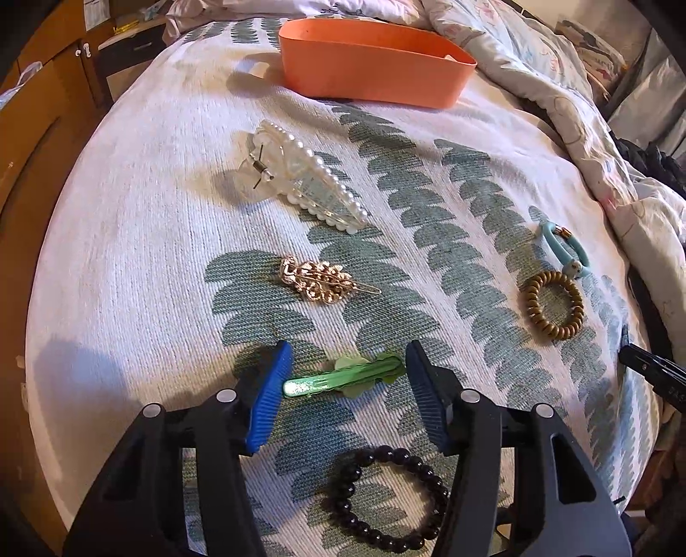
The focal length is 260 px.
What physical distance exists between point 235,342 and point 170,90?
0.926ft

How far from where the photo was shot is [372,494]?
97 mm

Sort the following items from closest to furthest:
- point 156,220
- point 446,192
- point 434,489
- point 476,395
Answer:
point 476,395 → point 434,489 → point 156,220 → point 446,192

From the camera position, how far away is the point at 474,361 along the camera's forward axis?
0.132 m

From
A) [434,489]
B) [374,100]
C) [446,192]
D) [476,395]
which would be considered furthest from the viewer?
[374,100]

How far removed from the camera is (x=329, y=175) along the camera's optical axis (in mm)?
143

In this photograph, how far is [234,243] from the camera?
13.5cm

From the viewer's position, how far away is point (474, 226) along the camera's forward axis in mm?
176

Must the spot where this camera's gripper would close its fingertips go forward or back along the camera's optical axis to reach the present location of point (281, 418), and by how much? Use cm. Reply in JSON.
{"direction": "back", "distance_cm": 2.5}

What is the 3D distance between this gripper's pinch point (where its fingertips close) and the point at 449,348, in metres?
0.058

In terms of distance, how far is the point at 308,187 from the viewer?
148 millimetres

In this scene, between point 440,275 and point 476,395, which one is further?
point 440,275

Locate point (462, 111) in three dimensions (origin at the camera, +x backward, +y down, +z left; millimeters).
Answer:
(-242, -197, -138)

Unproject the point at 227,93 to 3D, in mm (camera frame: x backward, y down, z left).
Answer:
(-189, -179, 113)

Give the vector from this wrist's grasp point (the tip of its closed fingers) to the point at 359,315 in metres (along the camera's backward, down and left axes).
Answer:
(-0.004, -0.016, -0.008)

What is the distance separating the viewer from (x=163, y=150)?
146mm

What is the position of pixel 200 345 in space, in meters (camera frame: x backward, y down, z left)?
(-0.109, 0.031, 0.068)

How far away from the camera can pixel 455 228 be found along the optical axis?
0.173m

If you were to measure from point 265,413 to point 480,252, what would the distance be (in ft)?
0.540

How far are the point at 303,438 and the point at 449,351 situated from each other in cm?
8.8

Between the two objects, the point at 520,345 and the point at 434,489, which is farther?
the point at 520,345

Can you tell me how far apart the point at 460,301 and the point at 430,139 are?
0.427 ft

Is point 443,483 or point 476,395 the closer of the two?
point 476,395

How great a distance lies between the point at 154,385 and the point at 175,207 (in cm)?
10.1

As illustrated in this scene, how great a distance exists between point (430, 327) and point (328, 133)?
0.534 ft

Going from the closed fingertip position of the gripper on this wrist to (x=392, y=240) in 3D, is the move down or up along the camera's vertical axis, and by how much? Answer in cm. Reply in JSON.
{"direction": "up", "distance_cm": 5.9}

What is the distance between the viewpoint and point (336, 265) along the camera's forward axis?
0.138 metres
